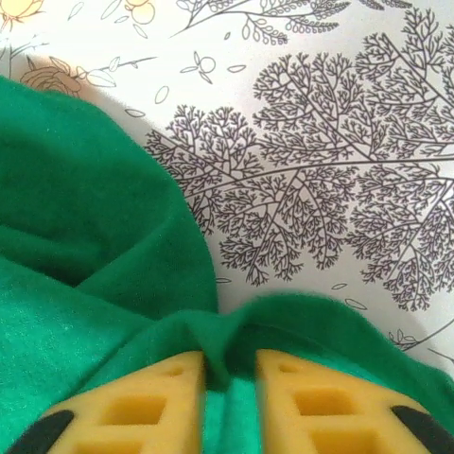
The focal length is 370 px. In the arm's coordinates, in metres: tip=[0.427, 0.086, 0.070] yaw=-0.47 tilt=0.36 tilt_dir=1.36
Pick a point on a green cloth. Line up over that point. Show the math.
Green cloth: pixel (78, 260)
Where the gripper would land: (232, 357)
Gap right in the image ≈ -0.053 m
Gap up in the image ≈ 0.022 m
Image right, in the arm's axes = (cos(yaw), sin(yaw)) = (cos(-0.47), sin(-0.47)) = (0.892, -0.453)
Image up, in the arm's axes = (-sin(yaw), cos(yaw)) = (0.453, 0.892)
Move = gap right · image right + gap up · image up = -0.053 · (0.892, -0.453) + 0.022 · (0.453, 0.892) = (-0.037, 0.044) m
Goal = tip + move = (0.427, 0.086) + (-0.037, 0.044) = (0.390, 0.130) m
Length of the move = √((-0.037)² + 0.044²) = 0.057 m
Lined up before the move (within 0.02 m)? 0.057 ≥ 0.02, so no
